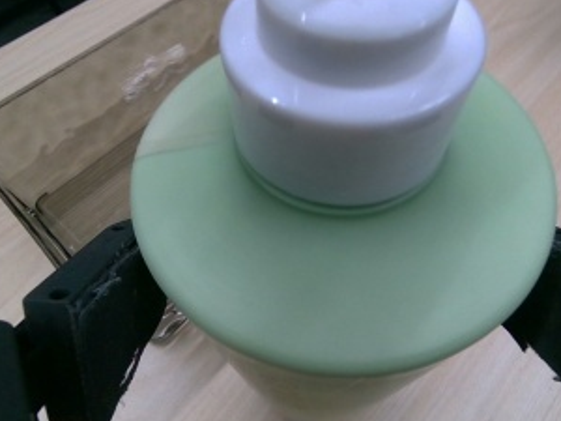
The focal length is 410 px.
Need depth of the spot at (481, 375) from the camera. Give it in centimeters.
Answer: The depth of the spot at (481, 375) is 22.0 centimetres.
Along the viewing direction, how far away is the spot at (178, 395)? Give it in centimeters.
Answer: The distance between the lens and the spot at (178, 395) is 22.6 centimetres.
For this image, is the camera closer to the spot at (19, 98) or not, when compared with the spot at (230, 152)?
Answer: no
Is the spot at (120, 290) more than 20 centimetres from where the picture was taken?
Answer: no
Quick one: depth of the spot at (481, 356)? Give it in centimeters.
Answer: The spot at (481, 356) sits 22.4 centimetres from the camera.
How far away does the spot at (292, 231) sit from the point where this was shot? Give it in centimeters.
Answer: Relative to the camera, the spot at (292, 231) sits at a depth of 6.9 centimetres.
